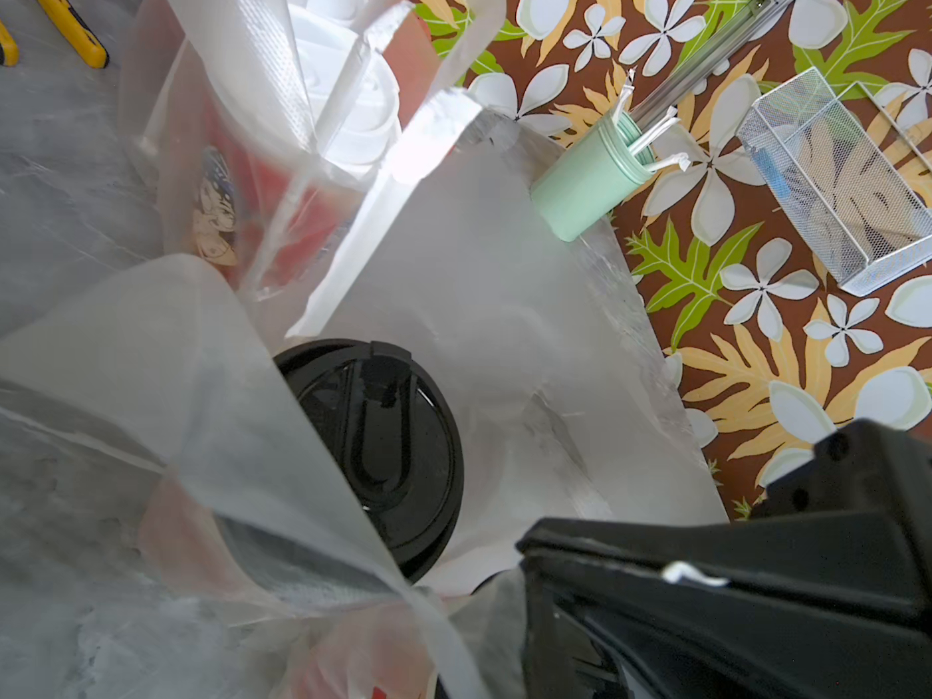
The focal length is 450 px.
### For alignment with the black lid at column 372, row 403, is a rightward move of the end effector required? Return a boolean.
false

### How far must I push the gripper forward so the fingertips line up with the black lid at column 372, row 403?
approx. 2.9 in

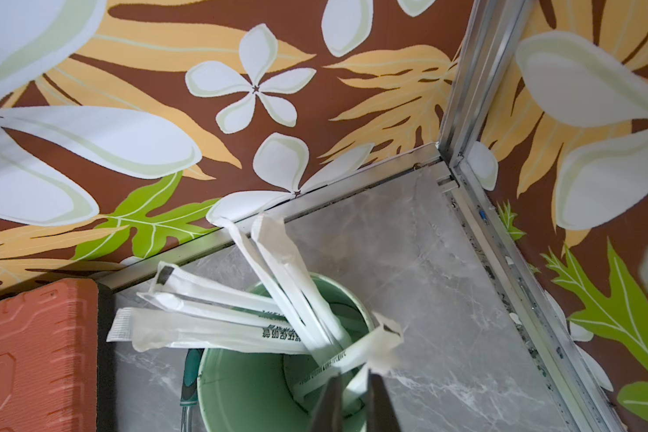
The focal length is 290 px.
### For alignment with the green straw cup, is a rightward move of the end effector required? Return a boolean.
false

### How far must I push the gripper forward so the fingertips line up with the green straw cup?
approx. 2.5 in

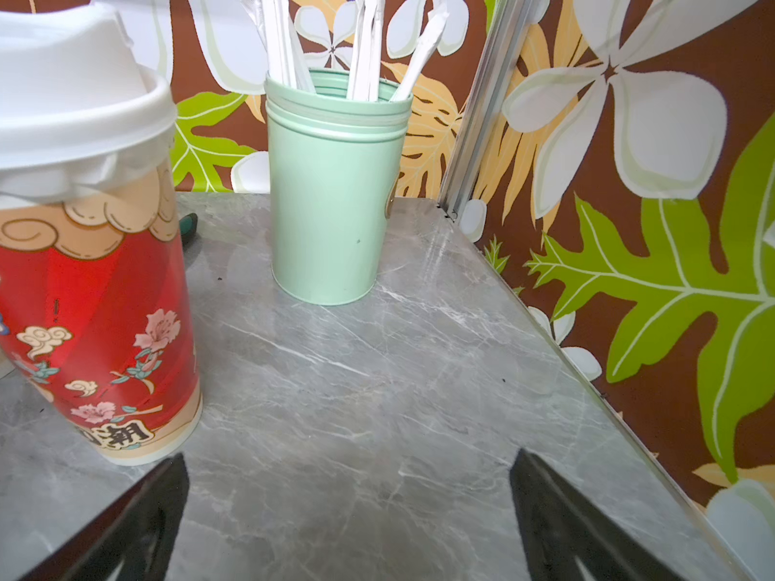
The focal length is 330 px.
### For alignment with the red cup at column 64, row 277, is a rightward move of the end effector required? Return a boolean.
false

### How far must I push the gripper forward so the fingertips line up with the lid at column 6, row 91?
approx. 0.7 in

